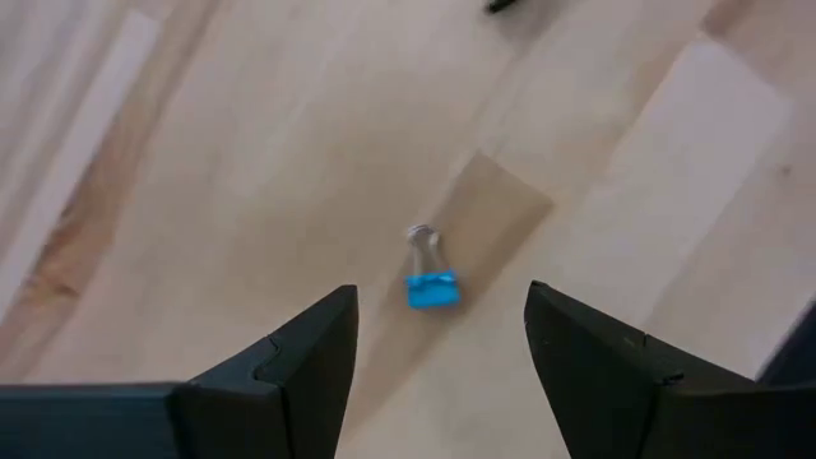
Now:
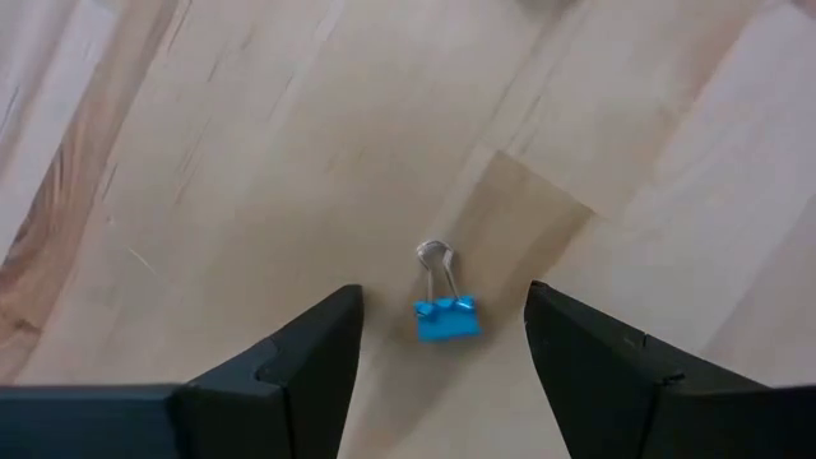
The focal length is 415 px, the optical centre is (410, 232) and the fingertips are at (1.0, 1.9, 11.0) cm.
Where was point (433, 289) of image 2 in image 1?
[420, 265]
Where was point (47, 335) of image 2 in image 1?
[85, 301]
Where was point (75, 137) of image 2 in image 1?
[120, 125]
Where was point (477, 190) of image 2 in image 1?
[459, 184]
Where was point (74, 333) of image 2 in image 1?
[108, 299]
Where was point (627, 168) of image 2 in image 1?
[582, 169]
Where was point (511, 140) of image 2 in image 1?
[488, 144]
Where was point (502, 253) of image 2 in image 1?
[479, 235]
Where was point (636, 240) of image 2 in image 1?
[589, 227]
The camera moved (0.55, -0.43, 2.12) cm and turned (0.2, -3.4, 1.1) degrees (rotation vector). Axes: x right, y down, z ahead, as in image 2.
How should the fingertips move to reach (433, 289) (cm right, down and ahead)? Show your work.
Match in image 1: (420, 265)
Lens distortion: small
With the camera's turn undone = (420, 265) rotated by (-0.2, 3.4, -1.1) degrees = (445, 266)
Parallax in y = 266 - 289 = -23 px
Pixels from centre = 266 - 232 = 34 px
Depth = (focal length * move down - pixels from centre * move ahead) / parallax = (415 * (-0.43) - 34 * 2.12) / (-23) = (-178.45 - 72.08) / (-23) = -250.53 / (-23) = 10.9 cm
Right of the camera = (x - centre x) * depth / focal length = (433 - 410) * 10.9 / 415 = 0.6 cm
Down from the camera = (y - centre y) * depth / focal length = (289 - 232) * 10.9 / 415 = 1.5 cm
From the fingertips = (right, down, depth) - fingertips = (0.6, 1.5, 10.9) - (1.0, 1.9, 11.0) = (-0.4, -0.4, -0.1) cm
Would the fingertips close on that exact spot? yes
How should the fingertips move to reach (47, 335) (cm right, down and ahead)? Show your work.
Match in image 1: (85, 301)
Lens distortion: small
With the camera's turn undone = (85, 301) rotated by (-0.2, 3.4, -1.1) degrees = (124, 305)
Parallax in x = 124 - 47 = 77 px
Pixels from centre = 124 - 410 = -286 px
Depth = (focal length * move right - pixels from centre * move ahead) / parallax = (415 * 0.55 - (-286) * 2.12) / 77 = (228.25 - (-606.32)) / 77 = 834.57 / 77 = 10.8 cm
Right of the camera ~ -9.6 cm
Down from the camera ~ 2.7 cm
From the fingertips = (right, down, depth) - fingertips = (-9.6, 2.7, 10.8) - (1.0, 1.9, 11.0) = (-10.6, 0.8, -0.2) cm
Would the fingertips close on that exact spot? no
